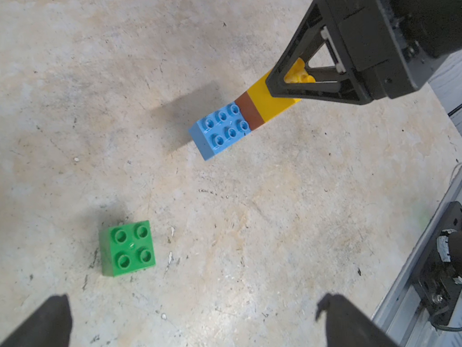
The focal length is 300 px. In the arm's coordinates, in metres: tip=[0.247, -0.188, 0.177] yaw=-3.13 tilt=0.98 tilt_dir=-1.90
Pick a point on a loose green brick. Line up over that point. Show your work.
Loose green brick: at (127, 248)
Where the gripper would land: (93, 289)
Gap right in the image ≈ 0.013 m
Gap up in the image ≈ 0.025 m
Image right, in the arm's axes = (cos(yaw), sin(yaw)) = (cos(-3.13), sin(-3.13)) = (-1.000, -0.012)
Image up, in the arm's axes = (-sin(yaw), cos(yaw)) = (0.012, -1.000)
Move = gap right · image right + gap up · image up = 0.013 · (-1.000, -0.012) + 0.025 · (0.012, -1.000) = (-0.013, -0.025) m
New position = tip + move = (0.247, -0.188) + (-0.013, -0.025) = (0.234, -0.213) m
Distance to move = √((-0.013)² + (-0.025)²) = 0.028 m
Lined up before moving (within 0.02 m)? 0.028 ≥ 0.02, so no
